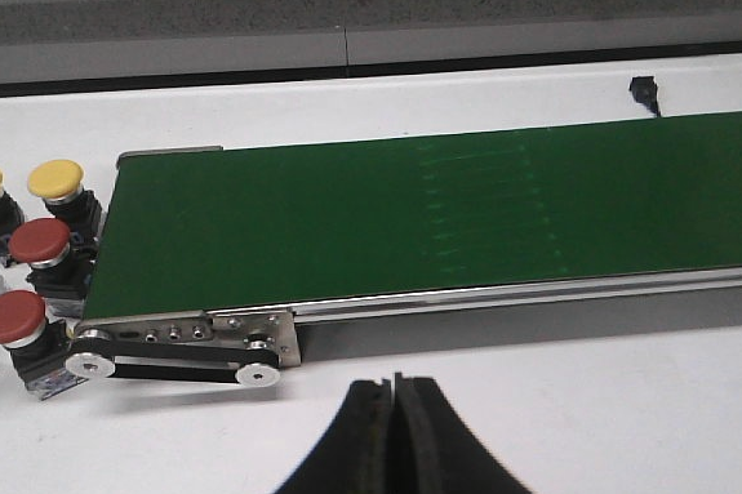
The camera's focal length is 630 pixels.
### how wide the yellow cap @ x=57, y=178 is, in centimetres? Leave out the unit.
3.7

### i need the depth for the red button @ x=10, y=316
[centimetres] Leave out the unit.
38.2

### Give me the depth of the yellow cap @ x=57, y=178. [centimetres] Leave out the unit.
45.7

